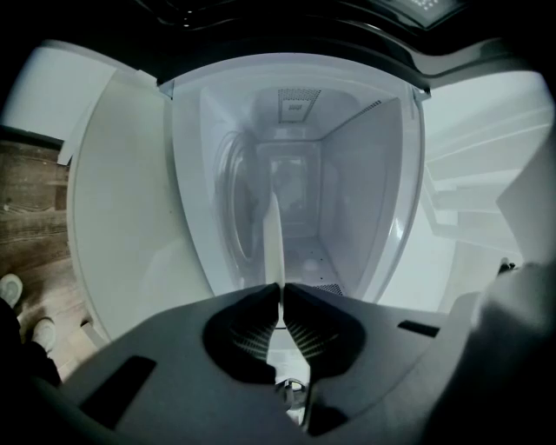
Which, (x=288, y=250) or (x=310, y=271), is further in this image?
(x=288, y=250)

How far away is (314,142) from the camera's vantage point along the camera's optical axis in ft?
0.920

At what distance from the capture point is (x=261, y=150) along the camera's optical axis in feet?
0.935

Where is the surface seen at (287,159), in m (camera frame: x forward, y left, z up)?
(0.300, -0.014, 0.146)

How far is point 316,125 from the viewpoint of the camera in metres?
0.211

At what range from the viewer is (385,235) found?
11.9 centimetres

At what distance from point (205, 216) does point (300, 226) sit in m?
0.293

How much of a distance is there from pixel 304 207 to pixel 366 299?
25.3 centimetres

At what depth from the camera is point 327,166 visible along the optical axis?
26.9cm

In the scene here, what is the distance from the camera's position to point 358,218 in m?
0.174

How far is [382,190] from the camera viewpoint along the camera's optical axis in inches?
4.71

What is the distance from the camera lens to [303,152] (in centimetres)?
29.3

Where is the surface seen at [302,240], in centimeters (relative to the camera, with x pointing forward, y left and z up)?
(36.5, -6.1, -5.8)

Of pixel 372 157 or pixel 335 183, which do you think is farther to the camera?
pixel 335 183

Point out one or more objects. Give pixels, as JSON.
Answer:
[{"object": "plate", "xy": [274, 235]}]

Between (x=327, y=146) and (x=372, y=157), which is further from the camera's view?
(x=327, y=146)

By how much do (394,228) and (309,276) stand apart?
0.180 m

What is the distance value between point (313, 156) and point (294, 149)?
0.155 feet
